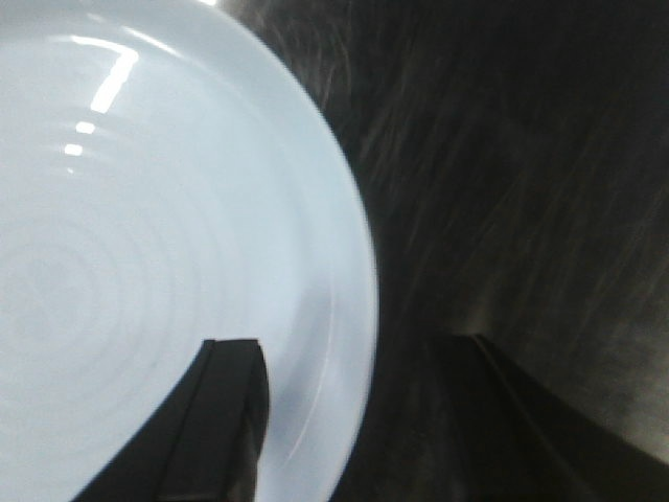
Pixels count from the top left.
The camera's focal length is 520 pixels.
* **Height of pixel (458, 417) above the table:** 0.067 metres.
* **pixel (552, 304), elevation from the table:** 0.000 metres.
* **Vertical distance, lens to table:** 0.151 metres.
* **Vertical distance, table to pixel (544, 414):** 0.066 metres.
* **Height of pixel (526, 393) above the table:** 0.060 metres.
